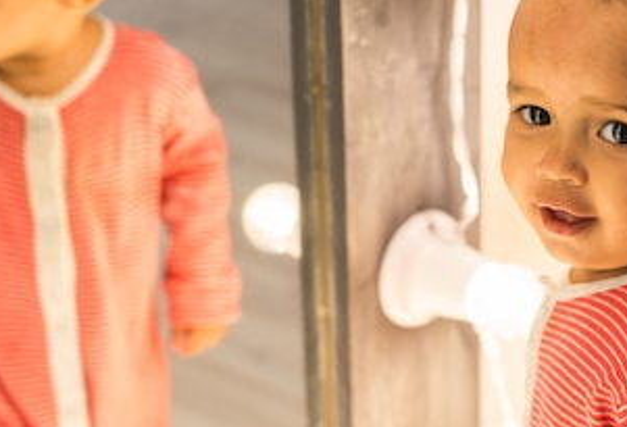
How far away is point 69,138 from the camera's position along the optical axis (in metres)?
1.23

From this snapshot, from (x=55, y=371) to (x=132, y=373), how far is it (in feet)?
0.27

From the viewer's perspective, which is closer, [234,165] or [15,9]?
[15,9]

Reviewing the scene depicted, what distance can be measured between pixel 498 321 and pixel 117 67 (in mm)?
426

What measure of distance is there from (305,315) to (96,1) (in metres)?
0.42

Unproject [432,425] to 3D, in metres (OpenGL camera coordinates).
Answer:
(0.11, -0.20, -1.63)

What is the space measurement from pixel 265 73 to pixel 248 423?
1.01ft

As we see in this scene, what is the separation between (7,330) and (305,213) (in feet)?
1.07

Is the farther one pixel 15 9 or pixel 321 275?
pixel 321 275

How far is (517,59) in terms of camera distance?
112 centimetres

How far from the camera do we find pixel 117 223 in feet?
4.23

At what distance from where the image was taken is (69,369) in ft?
4.24

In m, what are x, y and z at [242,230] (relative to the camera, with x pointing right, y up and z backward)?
(-0.06, -0.01, -1.42)

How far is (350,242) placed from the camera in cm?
149

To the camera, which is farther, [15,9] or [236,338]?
[236,338]

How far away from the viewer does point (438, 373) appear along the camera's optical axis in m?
1.62

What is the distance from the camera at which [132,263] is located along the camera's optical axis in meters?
1.31

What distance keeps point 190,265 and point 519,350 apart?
0.41 metres

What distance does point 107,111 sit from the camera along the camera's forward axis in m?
1.25

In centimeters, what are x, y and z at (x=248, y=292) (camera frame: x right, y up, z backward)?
(-5, -7, -145)

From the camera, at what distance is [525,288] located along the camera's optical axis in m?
1.47
